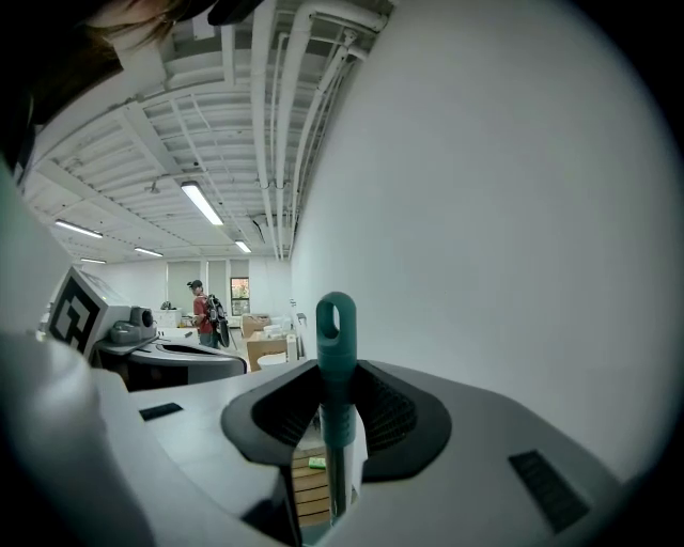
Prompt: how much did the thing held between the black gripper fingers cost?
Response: can't tell from the photo

Prompt: Depth to the teal handle at pixel (336, 362), please. No need to be exact.
Response: Approximately 9 cm

Prompt: What is the depth value of the spot at (288, 254)? No need to be exact.
Response: Approximately 390 cm

Prompt: Which sits in front relative to the camera, the spot at (448, 349) or the spot at (321, 131)?
Response: The spot at (448, 349)

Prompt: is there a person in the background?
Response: yes, there is

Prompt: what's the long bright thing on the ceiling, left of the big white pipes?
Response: a ceiling light

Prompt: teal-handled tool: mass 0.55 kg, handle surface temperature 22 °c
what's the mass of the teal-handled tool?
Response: the teal-handled tool's mass is 0.55 kg.

